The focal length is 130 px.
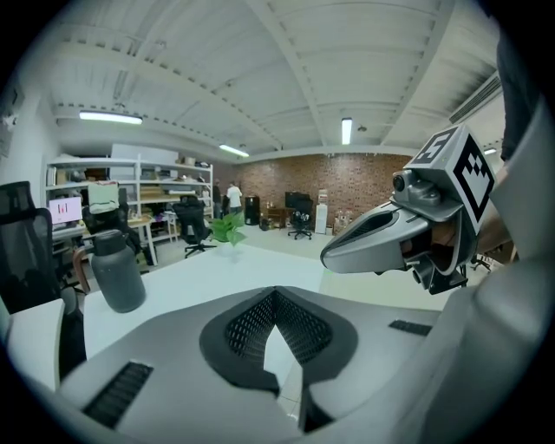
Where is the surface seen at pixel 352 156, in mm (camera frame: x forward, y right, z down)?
(3355, 2300, -1878)

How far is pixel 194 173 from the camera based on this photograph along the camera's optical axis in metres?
3.400

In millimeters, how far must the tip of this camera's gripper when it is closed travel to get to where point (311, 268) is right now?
470

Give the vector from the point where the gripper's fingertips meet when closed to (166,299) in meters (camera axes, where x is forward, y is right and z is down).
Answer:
(0.186, -0.342, 0.195)

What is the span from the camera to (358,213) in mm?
3453

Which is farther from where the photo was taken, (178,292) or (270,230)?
(270,230)

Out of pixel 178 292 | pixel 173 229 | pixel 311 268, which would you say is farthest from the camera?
pixel 173 229

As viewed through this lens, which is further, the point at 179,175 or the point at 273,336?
the point at 179,175

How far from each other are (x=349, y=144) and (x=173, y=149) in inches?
201.14

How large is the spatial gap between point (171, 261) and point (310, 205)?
3284 millimetres

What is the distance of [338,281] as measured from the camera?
5.212ft

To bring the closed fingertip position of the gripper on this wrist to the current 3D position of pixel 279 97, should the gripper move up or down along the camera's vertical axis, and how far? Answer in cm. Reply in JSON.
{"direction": "up", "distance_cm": 230.5}

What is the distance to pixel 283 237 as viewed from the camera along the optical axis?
3467 mm

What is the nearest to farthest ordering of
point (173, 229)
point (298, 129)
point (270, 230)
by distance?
1. point (173, 229)
2. point (298, 129)
3. point (270, 230)

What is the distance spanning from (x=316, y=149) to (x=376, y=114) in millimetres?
2015

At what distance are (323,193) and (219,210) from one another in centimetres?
335.4

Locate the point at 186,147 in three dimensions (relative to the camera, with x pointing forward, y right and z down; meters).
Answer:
(2.972, -2.494, -2.002)

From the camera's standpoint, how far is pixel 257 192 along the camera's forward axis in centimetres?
476.8

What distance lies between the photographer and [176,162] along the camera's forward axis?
2.706 meters

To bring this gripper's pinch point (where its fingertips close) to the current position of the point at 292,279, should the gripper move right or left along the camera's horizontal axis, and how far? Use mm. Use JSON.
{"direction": "right", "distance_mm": 55}

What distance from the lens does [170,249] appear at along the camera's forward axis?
2233 millimetres

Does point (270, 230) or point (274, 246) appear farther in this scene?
point (270, 230)

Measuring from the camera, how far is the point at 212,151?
380.0 cm

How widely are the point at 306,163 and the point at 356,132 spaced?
1738 mm

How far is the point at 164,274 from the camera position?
41.4 centimetres

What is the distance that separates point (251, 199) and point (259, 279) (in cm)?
430.8

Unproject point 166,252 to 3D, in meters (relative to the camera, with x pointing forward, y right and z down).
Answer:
(2.049, -2.101, 0.646)
